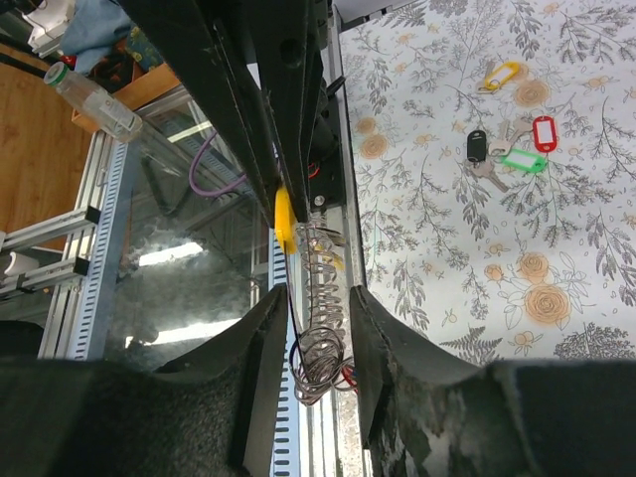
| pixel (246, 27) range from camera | 12 centimeters |
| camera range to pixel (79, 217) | 72 centimeters |
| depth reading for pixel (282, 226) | 15 centimeters |
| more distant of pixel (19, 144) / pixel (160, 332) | pixel (19, 144) |
